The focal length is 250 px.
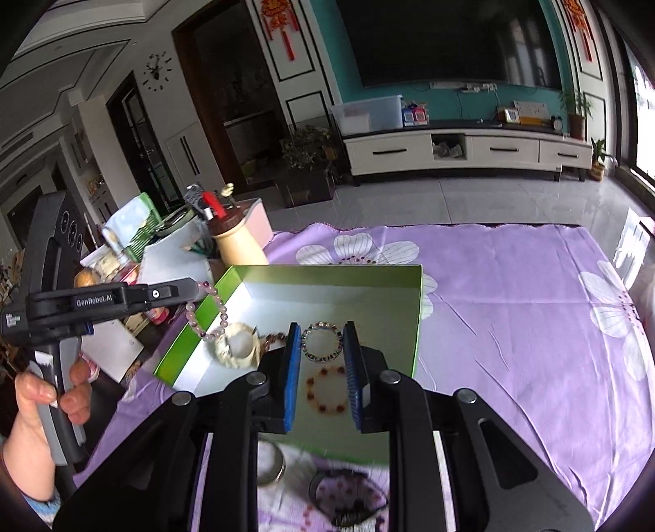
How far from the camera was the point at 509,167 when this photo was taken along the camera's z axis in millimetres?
1309

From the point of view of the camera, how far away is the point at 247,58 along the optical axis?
2603 mm

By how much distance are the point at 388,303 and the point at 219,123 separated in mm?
2750

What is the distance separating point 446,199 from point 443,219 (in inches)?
9.44

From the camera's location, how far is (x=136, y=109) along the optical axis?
92.05 inches

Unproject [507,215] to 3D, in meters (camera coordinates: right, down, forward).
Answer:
(1.010, -0.276, 1.098)

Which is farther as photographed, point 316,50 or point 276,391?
point 316,50

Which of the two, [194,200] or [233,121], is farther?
[233,121]

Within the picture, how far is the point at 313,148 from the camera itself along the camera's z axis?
177.9 centimetres

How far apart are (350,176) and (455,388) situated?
1802mm

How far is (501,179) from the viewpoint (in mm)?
1396

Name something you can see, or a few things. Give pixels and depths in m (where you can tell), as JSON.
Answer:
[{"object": "red bead bracelet", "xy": [327, 391]}, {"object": "pale watch", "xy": [237, 348], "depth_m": 0.327}, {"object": "silver ring bracelet", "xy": [322, 343]}]

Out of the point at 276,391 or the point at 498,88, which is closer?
the point at 276,391

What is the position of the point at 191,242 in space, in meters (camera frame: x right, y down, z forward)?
(-0.266, -0.048, 0.456)

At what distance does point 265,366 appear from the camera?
0.287ft

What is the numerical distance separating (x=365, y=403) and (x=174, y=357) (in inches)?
11.24

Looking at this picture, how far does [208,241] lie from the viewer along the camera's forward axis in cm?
45.4

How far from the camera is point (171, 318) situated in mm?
430
